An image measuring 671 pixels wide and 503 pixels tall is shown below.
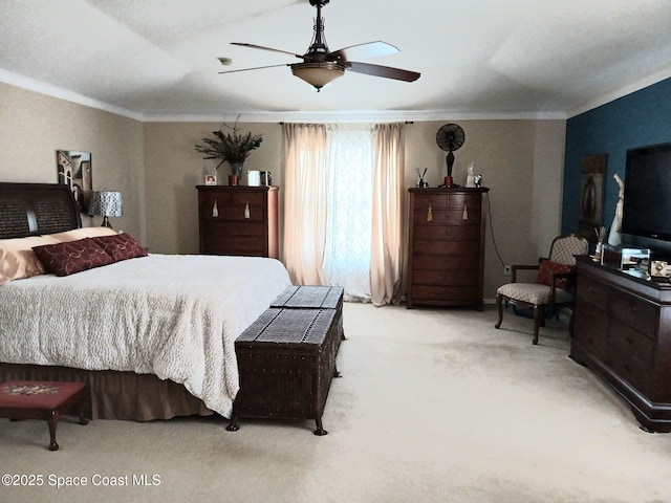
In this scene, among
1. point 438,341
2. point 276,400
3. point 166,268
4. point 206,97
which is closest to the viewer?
point 276,400

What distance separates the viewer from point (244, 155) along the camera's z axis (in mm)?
6230

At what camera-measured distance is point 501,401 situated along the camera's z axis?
342 cm

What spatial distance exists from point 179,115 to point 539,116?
459cm

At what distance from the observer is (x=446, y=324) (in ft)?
17.6

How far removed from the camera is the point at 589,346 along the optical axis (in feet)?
13.1

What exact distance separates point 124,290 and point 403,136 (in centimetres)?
416

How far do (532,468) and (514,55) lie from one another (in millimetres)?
3256

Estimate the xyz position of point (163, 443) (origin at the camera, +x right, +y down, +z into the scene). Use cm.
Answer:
(-101, 112, 286)

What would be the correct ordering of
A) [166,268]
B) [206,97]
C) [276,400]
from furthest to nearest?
[206,97] → [166,268] → [276,400]

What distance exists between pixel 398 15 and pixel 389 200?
9.87ft

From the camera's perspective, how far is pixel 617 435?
298 cm

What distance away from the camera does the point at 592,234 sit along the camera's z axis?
512 cm

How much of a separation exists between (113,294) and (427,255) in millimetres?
3773

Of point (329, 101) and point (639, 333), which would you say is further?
point (329, 101)

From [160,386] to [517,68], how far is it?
3999 mm

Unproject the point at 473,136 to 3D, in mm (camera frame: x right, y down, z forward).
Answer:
(1734, -1444, 6156)

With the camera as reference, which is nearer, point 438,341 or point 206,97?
point 438,341

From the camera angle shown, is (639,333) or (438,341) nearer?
(639,333)

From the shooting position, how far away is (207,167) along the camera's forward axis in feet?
21.4

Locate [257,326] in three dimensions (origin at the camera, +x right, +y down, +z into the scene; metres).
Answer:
(-0.53, 0.51, 3.31)

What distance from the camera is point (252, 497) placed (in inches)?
92.3

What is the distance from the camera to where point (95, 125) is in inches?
216
